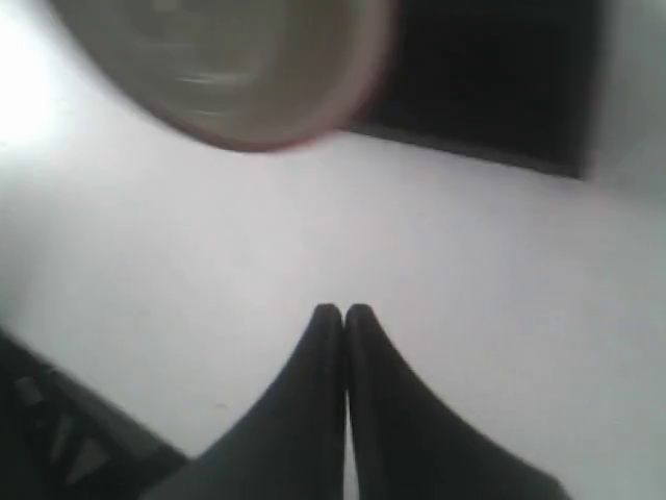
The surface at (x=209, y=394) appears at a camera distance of 35.3 centimeters.
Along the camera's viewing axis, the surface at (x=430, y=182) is 31.1 centimeters out.
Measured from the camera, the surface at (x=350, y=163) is 33.6 centimeters away.
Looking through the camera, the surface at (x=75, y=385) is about 39.8 centimeters away.
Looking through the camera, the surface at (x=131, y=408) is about 37.6 centimeters away.
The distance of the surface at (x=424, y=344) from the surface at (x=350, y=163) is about 12.4 centimeters.
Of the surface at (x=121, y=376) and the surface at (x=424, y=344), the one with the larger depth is the surface at (x=121, y=376).
